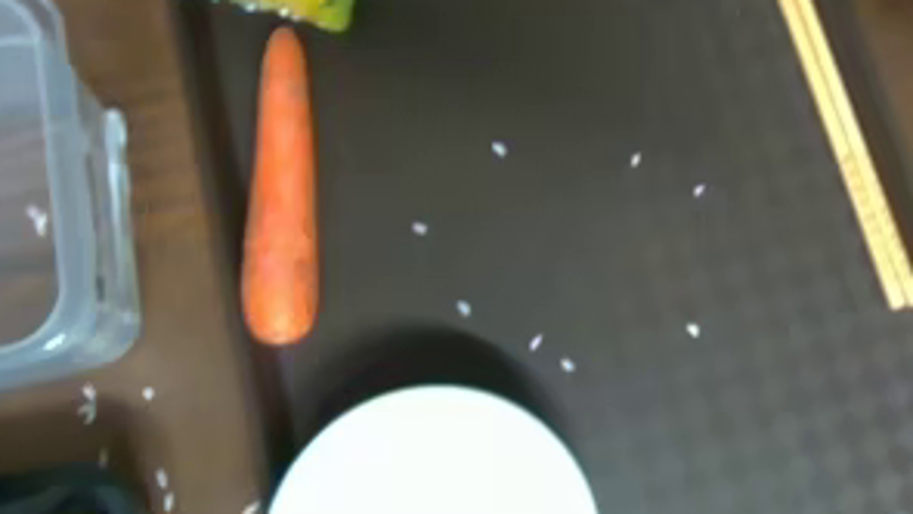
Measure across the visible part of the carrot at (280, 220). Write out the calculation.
Actual span ≈ 13.7 cm
Edge pixels: (280, 26), (280, 345)
Apparent span = 345 - 26 = 319 px
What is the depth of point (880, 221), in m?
0.45
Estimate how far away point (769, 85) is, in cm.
46.6
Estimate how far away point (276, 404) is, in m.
0.41
